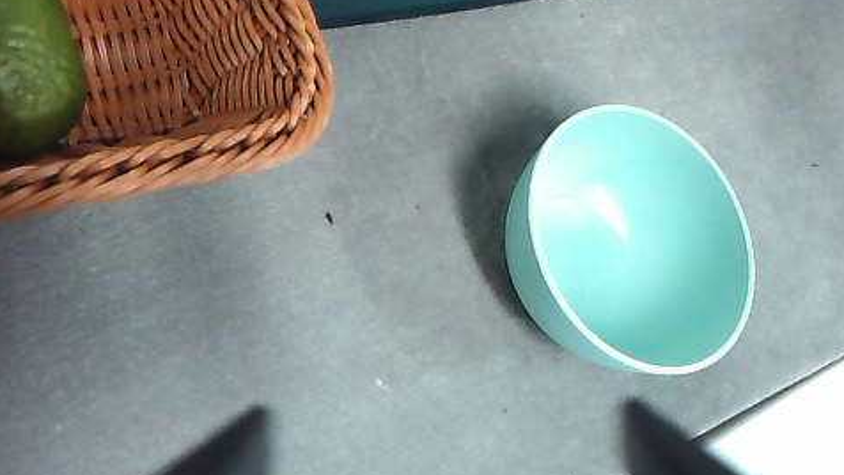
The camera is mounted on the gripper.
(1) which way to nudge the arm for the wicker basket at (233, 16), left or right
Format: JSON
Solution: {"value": "left"}
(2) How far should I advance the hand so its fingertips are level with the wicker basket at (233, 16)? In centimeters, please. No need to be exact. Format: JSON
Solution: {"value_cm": 21}
